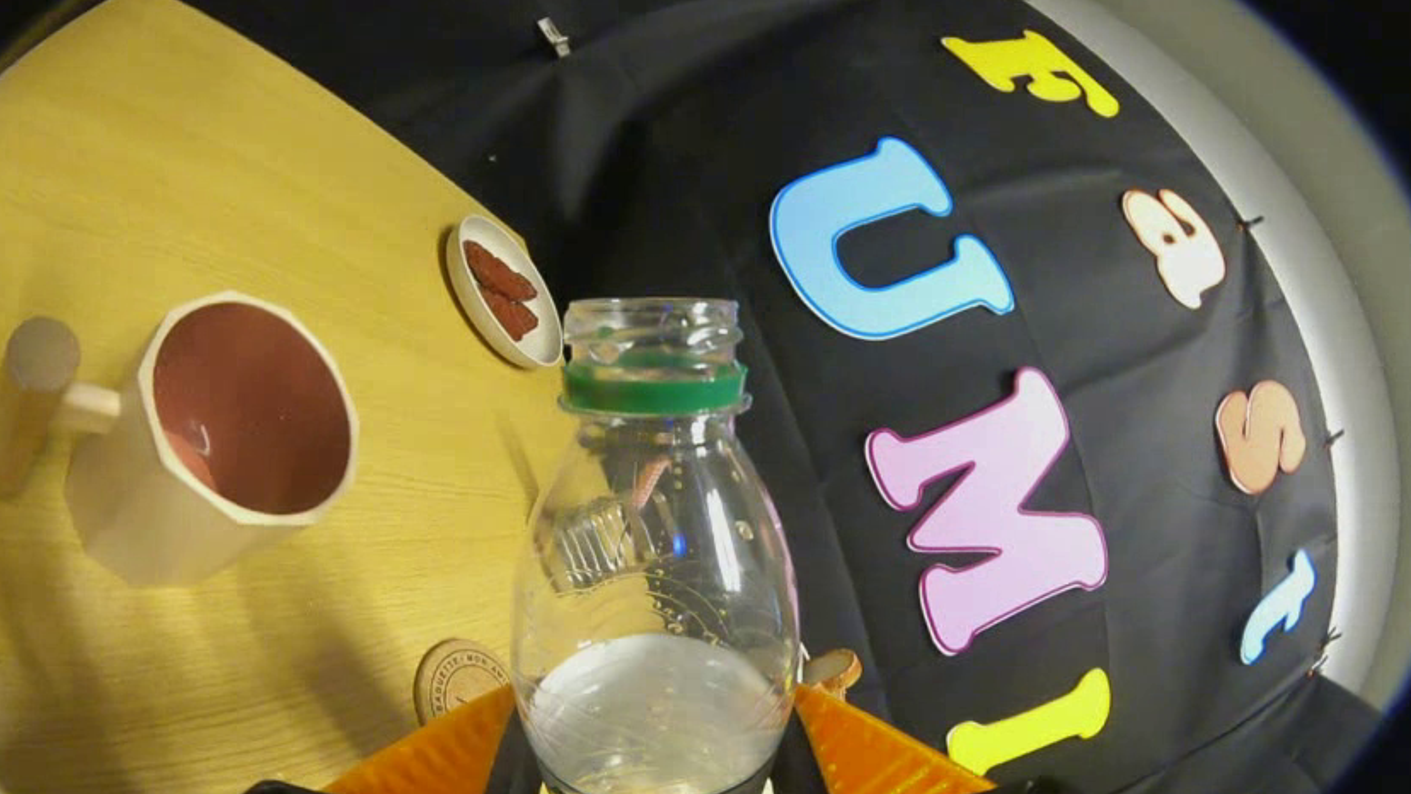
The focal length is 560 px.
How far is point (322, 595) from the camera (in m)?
0.26
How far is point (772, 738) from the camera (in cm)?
10.2
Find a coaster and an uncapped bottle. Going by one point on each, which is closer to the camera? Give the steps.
Coaster: at (457, 677), depth ≈ 31.9 cm
Uncapped bottle: at (655, 588), depth ≈ 9.0 cm
Compare the depths: 9.0 < 31.9
Closer: uncapped bottle
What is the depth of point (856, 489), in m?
0.67
